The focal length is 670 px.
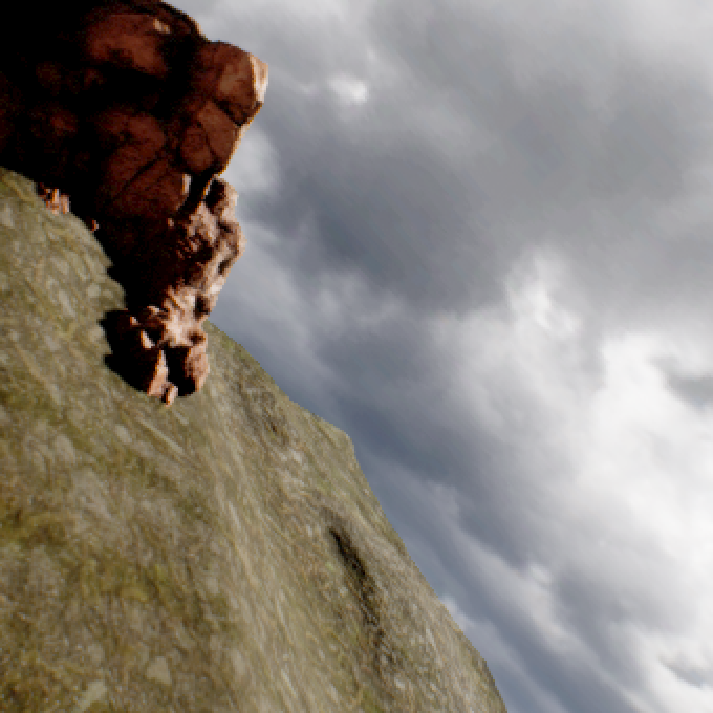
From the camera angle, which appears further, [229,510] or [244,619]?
[229,510]

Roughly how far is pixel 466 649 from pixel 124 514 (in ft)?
154

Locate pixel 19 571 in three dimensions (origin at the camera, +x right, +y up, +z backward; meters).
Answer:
(-5.78, -3.62, -13.55)

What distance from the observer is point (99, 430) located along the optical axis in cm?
1781

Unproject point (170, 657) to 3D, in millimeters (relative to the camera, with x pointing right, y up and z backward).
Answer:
(-3583, -5927, -15335)

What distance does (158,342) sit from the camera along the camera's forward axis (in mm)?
22043

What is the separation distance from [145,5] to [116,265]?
9.86m

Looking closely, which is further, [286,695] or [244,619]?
[286,695]

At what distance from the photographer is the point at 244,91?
23086 mm

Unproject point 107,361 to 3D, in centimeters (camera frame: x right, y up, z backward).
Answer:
(-668, 5, -2000)

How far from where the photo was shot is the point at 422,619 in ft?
140

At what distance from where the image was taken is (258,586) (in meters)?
22.0

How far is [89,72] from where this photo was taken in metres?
22.4

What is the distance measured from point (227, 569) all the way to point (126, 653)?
4854mm

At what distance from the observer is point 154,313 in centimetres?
2243

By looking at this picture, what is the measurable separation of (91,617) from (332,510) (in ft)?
107

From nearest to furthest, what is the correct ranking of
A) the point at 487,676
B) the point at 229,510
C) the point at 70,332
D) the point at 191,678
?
the point at 191,678
the point at 70,332
the point at 229,510
the point at 487,676

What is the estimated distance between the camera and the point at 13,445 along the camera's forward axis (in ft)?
49.1

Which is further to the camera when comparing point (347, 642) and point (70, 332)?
point (347, 642)

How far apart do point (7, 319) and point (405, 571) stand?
36243 millimetres

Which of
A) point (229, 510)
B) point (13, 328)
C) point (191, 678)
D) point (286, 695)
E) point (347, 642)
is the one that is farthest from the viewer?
point (347, 642)

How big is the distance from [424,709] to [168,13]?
110 ft

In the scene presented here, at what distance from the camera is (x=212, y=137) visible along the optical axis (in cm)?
2341
